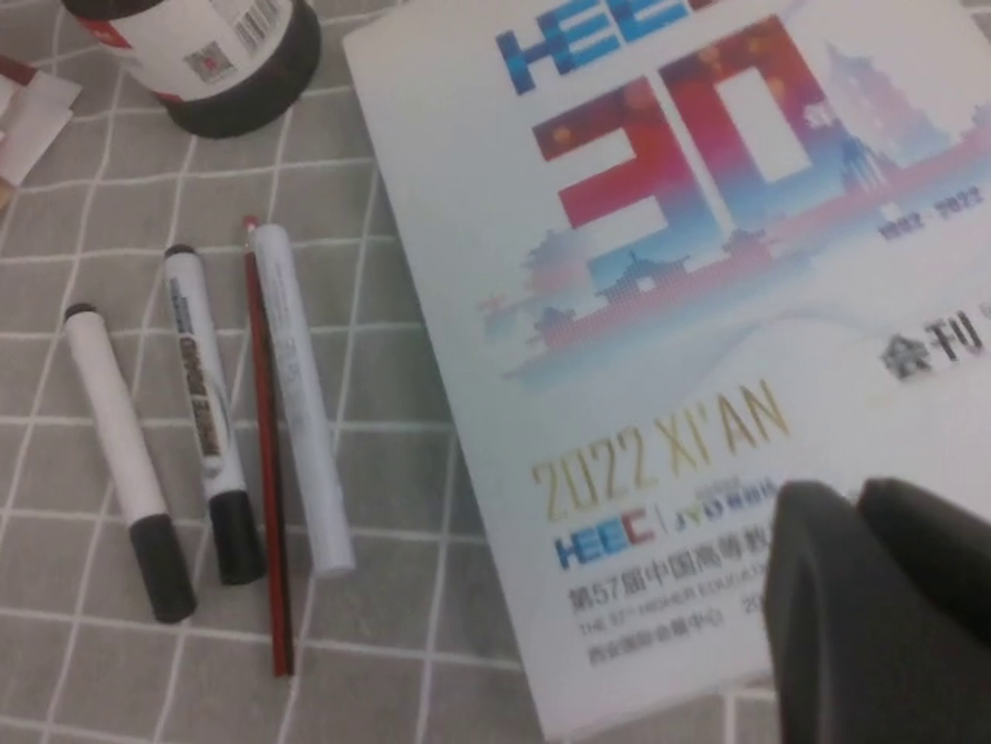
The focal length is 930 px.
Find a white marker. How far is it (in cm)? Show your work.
Position in the image: (236, 535)
Opposite edges: (192, 418), (230, 411)
Apparent size = √((230 − 192)² + (418 − 411)²) = 39 px
Physical size ≈ 1.5 cm
Depth = focal length × physical size ÷ apparent size = 930 × 1.5 ÷ 39 = 35.8 cm
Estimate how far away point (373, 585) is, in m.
0.33
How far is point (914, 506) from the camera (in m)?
0.10
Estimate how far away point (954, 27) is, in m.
0.32
